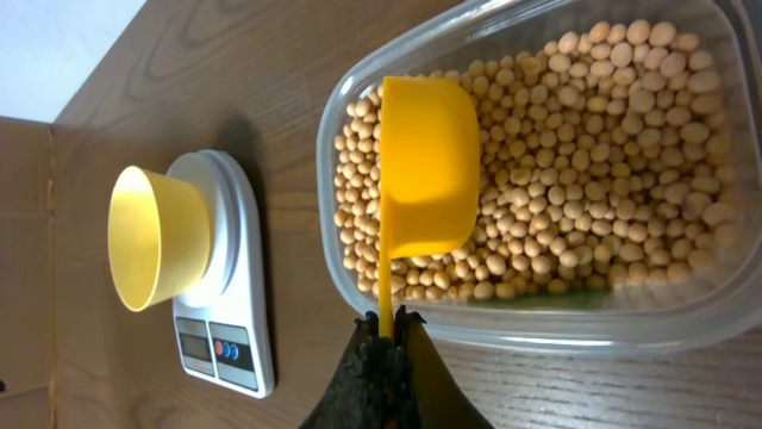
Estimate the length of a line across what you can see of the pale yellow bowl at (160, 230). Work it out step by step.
True size ≈ 10.0 cm
Edge pixels: (159, 174), (159, 302)
Size in pixels = 302 − 174 = 128 px
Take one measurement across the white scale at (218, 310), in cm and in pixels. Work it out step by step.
True size ≈ 21.7 cm
Edge pixels: (204, 150), (227, 387)
Size in pixels = √((227 − 204)² + (387 − 150)²) = 238 px
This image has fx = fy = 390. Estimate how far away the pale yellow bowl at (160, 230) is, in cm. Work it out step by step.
Distance = focal length × true size / size in pixels = 390 × 10.0 / 128 = 30.5 cm
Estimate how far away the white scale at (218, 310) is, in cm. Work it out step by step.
Distance = focal length × true size / size in pixels = 390 × 21.7 / 238 = 35.6 cm
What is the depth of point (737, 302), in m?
0.090
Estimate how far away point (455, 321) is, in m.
0.141
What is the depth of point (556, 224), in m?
0.144
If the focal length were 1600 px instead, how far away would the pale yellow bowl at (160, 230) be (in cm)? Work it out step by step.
Distance = focal length × true size / size in pixels = 1600 × 10.0 / 128 = 125.0 cm
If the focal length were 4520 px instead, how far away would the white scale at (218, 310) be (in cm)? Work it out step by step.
Distance = focal length × true size / size in pixels = 4520 × 21.7 / 238 = 412.1 cm
